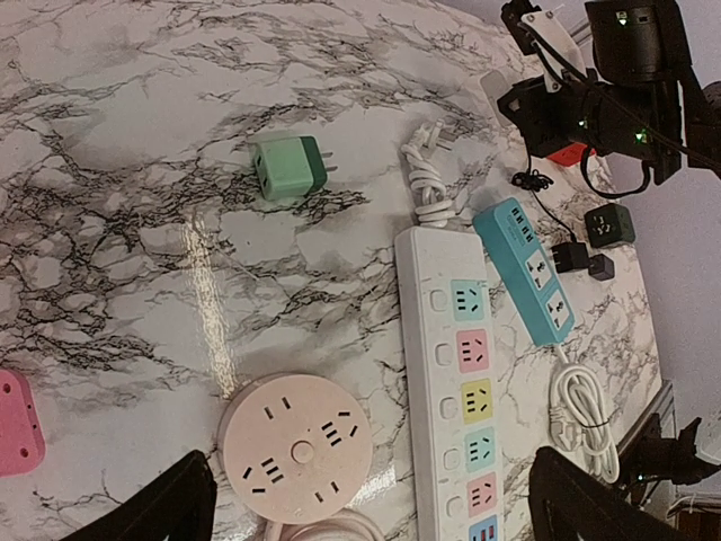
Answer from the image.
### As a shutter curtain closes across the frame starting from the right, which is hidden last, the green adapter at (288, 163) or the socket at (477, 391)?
the green adapter

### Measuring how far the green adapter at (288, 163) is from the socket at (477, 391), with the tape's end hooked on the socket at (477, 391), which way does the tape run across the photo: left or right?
left

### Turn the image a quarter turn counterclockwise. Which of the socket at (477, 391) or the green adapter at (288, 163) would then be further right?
the socket

